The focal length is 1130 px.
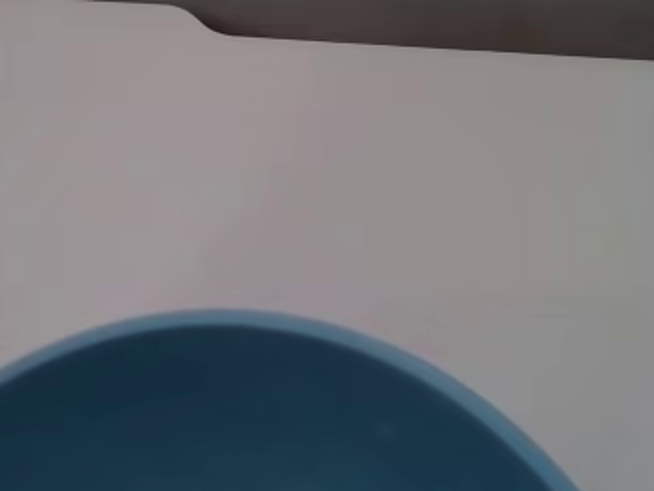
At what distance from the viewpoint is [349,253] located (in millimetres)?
442

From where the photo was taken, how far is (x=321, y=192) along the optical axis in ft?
1.538

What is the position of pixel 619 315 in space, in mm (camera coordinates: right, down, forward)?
(103, 25, 398)

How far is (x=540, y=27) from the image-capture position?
0.528 m

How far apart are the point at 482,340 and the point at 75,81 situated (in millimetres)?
264

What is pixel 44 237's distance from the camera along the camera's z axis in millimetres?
488

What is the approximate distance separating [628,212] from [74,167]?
0.805ft

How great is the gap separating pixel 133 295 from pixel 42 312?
0.124 feet

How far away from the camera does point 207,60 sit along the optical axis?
1.804 feet

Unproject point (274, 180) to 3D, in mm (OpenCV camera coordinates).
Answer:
(-22, -27, 480)

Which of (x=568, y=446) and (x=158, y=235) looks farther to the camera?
(x=158, y=235)

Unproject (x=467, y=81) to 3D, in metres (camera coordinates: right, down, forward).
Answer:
(0.062, -0.073, 0.497)

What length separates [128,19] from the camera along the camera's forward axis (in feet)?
1.930

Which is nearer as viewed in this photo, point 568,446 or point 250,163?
point 568,446

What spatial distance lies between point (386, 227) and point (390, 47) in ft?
0.378

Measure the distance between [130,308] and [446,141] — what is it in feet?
0.480

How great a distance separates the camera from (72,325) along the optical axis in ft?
1.476

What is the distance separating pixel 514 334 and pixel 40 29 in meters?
0.327

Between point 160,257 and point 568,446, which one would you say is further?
point 160,257

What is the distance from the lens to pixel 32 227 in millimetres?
494

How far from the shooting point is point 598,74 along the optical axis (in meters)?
0.483
